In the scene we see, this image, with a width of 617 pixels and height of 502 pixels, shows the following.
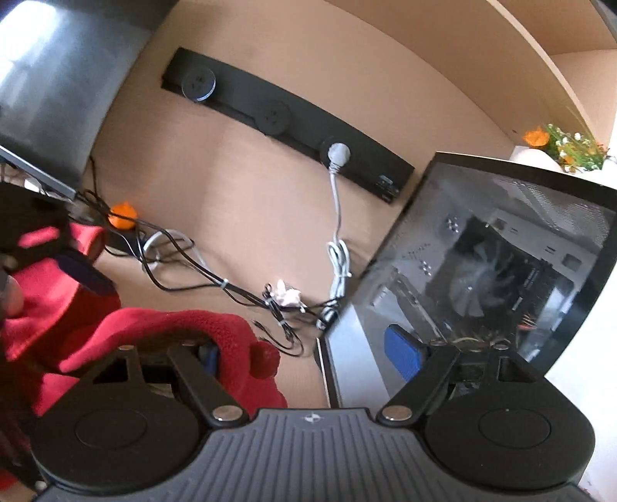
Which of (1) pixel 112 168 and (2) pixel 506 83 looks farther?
(1) pixel 112 168

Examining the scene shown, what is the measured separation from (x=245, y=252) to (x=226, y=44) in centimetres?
39.5

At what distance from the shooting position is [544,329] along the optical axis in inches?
6.76

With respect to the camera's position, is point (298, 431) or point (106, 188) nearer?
point (298, 431)

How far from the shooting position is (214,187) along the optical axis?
49.7cm

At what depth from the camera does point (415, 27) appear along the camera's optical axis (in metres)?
0.340

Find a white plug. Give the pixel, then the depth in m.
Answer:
[338,155], 0.440 m

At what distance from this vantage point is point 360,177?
0.498 metres

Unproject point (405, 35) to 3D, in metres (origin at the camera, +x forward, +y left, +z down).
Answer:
(0.378, -0.168, -0.388)

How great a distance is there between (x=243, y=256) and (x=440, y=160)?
39.0 centimetres

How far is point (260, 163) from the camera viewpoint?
1.606 ft

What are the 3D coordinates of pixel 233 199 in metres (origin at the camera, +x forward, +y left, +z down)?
(0.508, 0.138, -0.107)

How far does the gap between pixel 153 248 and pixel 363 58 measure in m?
0.511

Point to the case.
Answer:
(501, 270)

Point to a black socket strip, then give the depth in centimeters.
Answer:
(278, 111), 43.8 centimeters

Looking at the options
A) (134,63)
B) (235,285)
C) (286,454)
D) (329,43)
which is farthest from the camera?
(235,285)

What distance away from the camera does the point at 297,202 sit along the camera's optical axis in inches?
20.52

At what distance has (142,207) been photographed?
49.2 cm

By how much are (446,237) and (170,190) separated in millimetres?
467

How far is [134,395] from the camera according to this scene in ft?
0.184
